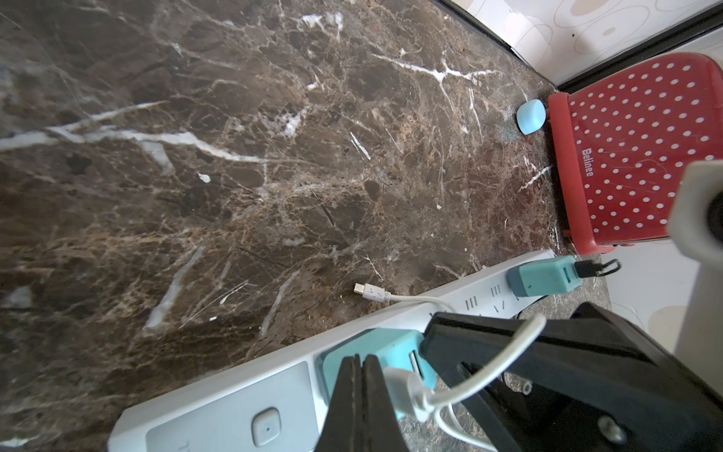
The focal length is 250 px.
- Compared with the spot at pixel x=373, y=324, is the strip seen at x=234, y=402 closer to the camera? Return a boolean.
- true
